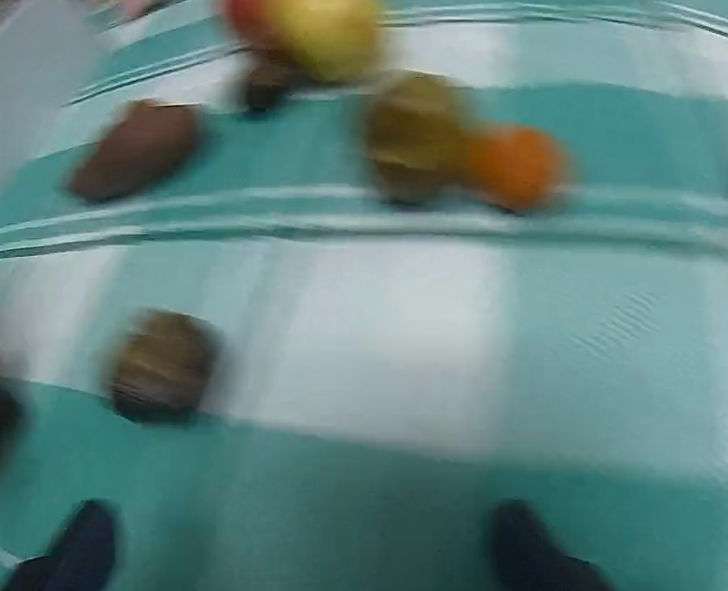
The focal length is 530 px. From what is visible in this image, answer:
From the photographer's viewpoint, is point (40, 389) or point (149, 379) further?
point (40, 389)

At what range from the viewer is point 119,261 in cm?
23.1

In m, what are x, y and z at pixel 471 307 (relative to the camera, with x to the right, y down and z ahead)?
(0.034, 0.003, 0.167)

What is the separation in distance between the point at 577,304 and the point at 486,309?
1.16 inches

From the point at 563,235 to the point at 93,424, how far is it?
182 millimetres

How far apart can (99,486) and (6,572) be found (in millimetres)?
56

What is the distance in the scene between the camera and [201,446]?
0.160 metres

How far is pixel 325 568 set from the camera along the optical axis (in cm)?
12.8

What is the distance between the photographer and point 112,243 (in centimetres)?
24.2

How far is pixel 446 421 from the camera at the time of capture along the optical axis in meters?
0.146

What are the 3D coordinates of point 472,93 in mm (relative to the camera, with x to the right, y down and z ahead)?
(52, -96, 236)

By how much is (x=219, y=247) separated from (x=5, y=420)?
115 mm

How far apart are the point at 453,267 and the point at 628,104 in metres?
0.122

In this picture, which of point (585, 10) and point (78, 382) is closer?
point (78, 382)

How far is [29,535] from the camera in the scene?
15.4 centimetres

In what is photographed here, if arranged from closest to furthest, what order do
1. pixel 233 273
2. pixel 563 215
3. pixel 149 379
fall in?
pixel 149 379
pixel 563 215
pixel 233 273

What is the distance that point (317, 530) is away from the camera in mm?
135

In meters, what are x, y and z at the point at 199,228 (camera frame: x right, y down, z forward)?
(-0.072, -0.030, 0.227)

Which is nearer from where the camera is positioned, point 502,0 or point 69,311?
point 69,311

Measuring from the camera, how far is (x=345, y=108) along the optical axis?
0.831ft

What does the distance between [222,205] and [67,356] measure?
0.096 metres

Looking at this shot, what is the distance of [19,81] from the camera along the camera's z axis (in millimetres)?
337

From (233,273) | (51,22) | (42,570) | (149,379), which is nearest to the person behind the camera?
(42,570)
